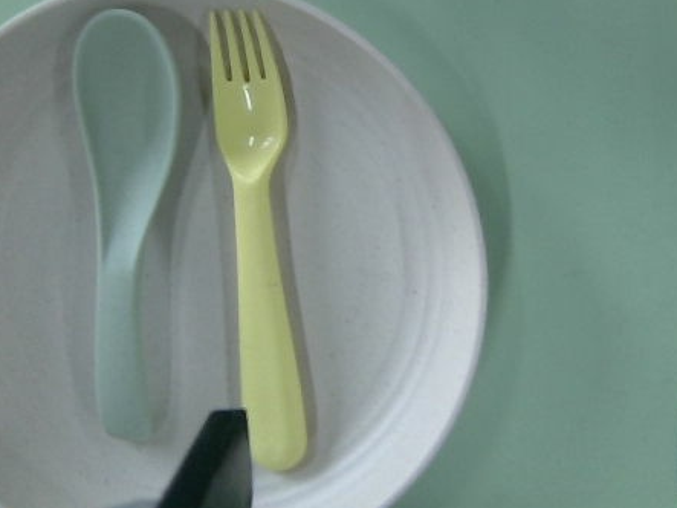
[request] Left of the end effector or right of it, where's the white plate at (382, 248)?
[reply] Left.
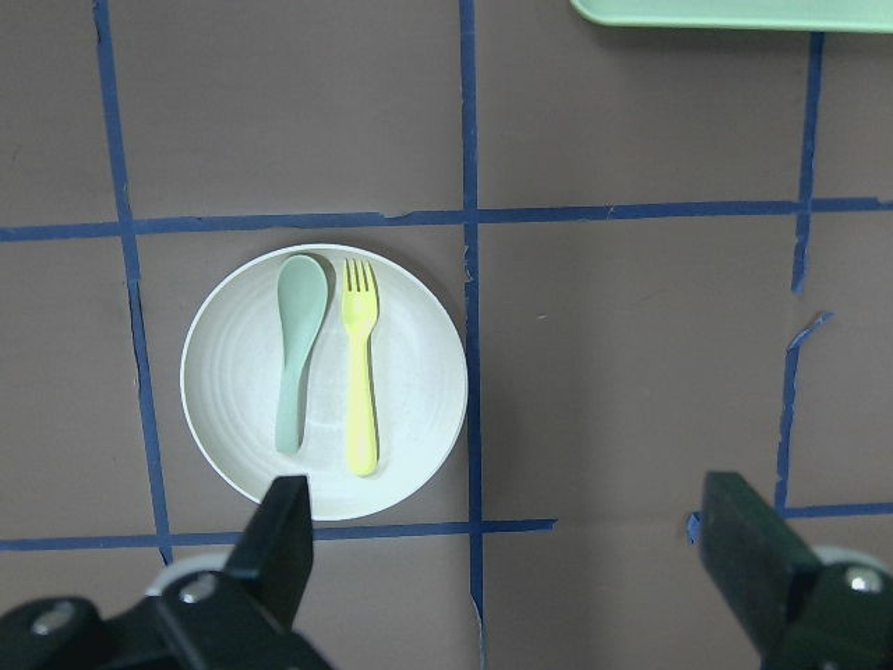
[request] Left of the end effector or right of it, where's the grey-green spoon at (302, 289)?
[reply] Left.
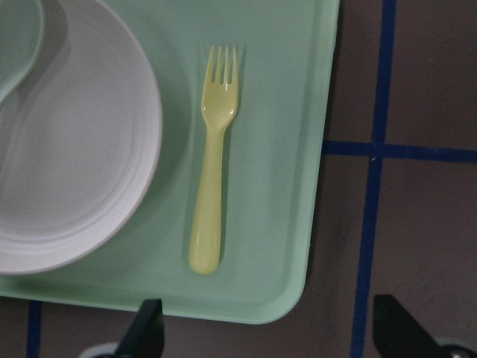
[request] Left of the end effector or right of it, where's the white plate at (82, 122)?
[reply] Left.
